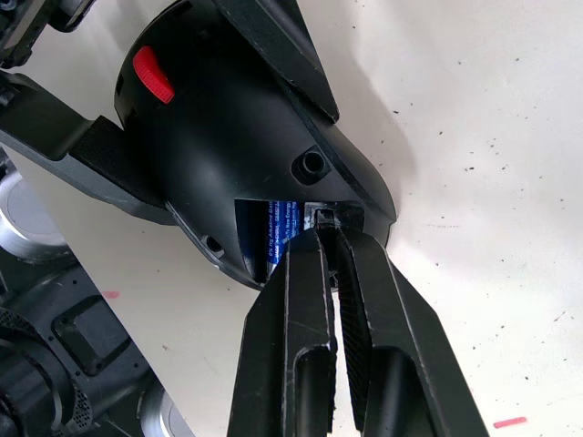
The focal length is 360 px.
Input: I want to know how far the blue battery located at (280, 229) is from the camera. In m, please. No need to be exact.
Output: 0.11
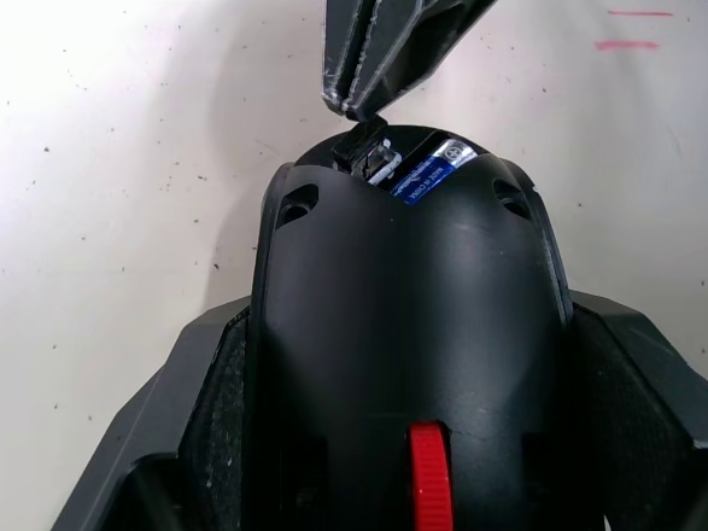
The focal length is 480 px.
Input: I want to know how far point (382, 374) is from the camera. In m, please. No need to be exact.
Output: 0.07
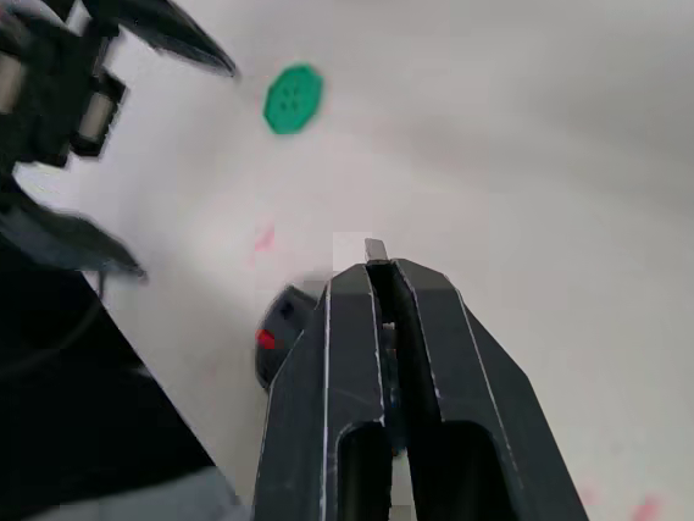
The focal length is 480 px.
Input: I want to know how far point (481, 328) is from the camera. In m, please. No need to be exact.
Output: 0.07
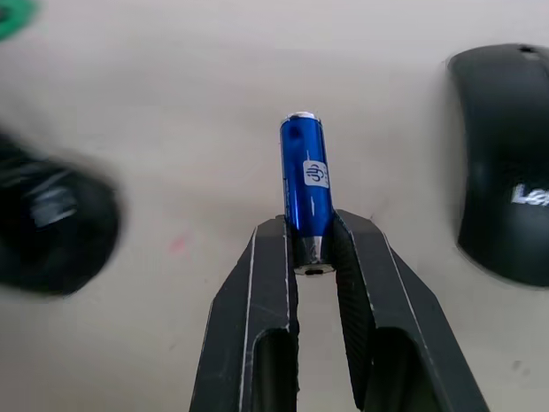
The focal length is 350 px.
Input: I want to know how far the blue battery located at (306, 178) is from the camera. In m, please. No need to be exact.
Output: 0.10
